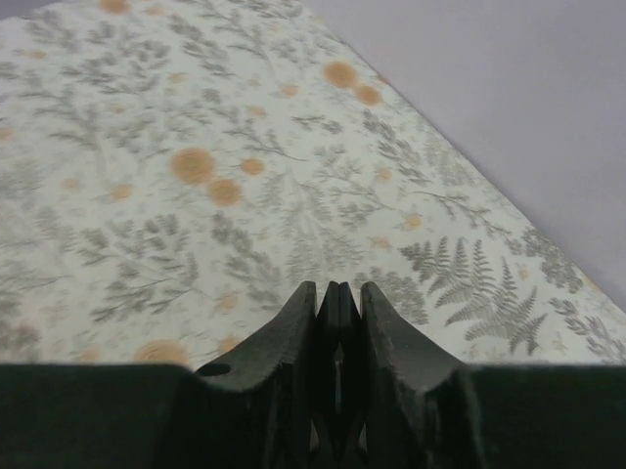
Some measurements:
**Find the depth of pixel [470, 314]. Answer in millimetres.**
About 386 mm

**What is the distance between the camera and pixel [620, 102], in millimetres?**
About 314 mm

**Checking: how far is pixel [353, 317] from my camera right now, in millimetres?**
About 130 mm

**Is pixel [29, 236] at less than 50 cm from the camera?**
Yes

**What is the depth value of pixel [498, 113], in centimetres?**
About 40.5 cm

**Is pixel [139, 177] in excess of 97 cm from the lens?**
No

